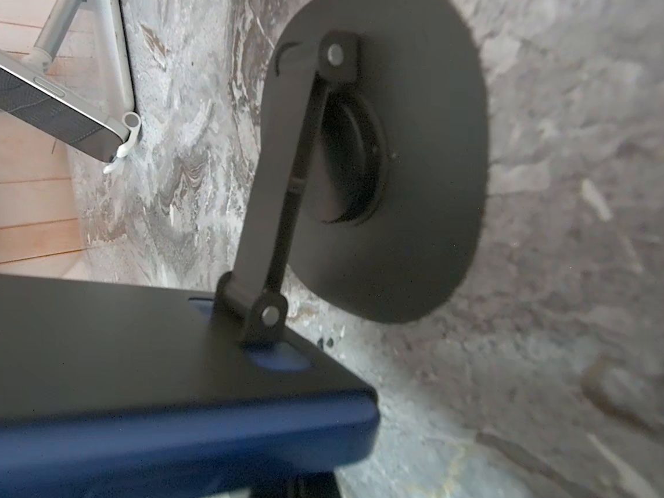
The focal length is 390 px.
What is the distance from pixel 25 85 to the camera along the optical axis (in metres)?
0.21

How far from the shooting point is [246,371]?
83 millimetres

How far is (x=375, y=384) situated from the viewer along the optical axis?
11.4 centimetres

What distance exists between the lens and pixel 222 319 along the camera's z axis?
10.5 centimetres

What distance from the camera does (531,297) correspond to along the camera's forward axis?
0.08 metres

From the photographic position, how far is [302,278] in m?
0.13

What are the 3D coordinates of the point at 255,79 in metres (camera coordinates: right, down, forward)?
(-0.028, -0.058, 0.134)

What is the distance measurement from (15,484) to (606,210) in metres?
0.09

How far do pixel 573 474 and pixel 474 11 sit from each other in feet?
0.27

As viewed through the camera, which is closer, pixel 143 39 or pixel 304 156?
pixel 304 156

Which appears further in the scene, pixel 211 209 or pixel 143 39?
pixel 143 39

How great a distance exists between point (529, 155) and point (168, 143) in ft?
0.65

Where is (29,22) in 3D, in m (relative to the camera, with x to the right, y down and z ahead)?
(-0.442, -0.310, 0.497)

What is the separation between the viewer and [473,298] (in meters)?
0.09

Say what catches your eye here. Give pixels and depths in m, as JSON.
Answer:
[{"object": "black stand", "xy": [426, 107], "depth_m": 0.084}, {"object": "white arm stand", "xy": [57, 17], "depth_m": 0.239}, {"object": "blue phone", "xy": [64, 462], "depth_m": 0.052}]

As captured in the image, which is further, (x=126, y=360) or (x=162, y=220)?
(x=162, y=220)

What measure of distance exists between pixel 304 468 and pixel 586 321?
0.06 metres

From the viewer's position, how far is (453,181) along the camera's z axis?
83 millimetres
